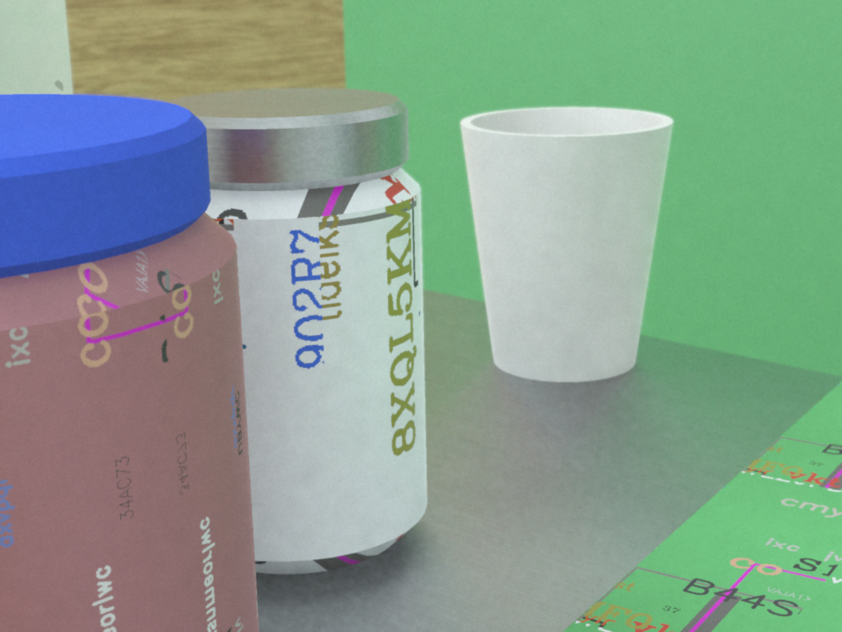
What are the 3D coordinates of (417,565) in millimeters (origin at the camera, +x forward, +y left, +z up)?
(314, 1, -56)

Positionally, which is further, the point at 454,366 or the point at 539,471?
the point at 454,366

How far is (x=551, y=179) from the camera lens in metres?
0.41

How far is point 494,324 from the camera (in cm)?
44.5

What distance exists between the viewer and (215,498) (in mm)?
201

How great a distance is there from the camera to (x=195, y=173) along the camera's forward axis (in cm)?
19.7

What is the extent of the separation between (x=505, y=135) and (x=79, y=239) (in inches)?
9.81

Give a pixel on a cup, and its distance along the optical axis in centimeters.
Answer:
(565,234), 41.7 centimeters

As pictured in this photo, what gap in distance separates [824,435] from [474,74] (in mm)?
645

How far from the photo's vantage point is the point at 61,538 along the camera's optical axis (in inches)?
7.07

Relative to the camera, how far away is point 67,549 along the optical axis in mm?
180

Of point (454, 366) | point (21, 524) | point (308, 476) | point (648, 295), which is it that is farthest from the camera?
point (648, 295)

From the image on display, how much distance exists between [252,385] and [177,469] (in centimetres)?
10.1

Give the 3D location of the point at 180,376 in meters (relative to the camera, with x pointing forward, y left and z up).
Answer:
(0.190, 0.033, -0.008)

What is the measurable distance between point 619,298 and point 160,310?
0.864 ft

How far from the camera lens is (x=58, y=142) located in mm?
183

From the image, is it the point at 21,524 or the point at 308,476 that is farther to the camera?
the point at 308,476

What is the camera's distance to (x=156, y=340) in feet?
0.61
